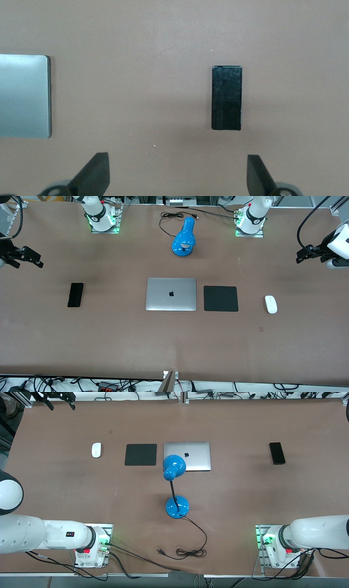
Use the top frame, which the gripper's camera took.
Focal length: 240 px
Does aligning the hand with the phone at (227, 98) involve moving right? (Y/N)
Y
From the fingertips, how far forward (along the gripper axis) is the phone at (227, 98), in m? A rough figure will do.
0.40 m
